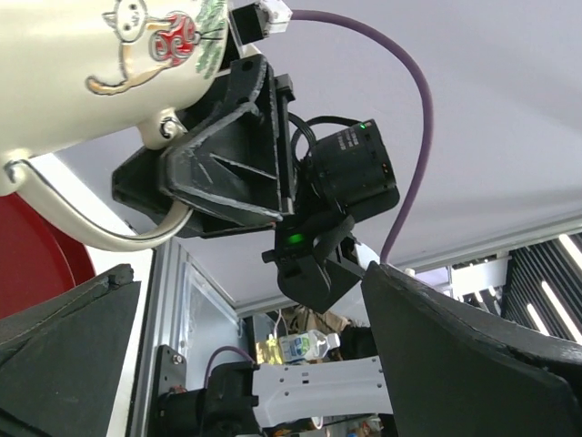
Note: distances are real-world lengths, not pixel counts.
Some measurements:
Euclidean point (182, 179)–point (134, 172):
2.3cm
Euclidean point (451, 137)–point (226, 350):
54.9cm
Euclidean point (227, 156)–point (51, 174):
38.9cm
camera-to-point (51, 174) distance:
46.7cm
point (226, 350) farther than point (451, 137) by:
15.1cm
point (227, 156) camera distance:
19.0cm
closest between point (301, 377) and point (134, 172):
point (134, 172)
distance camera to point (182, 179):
15.5cm
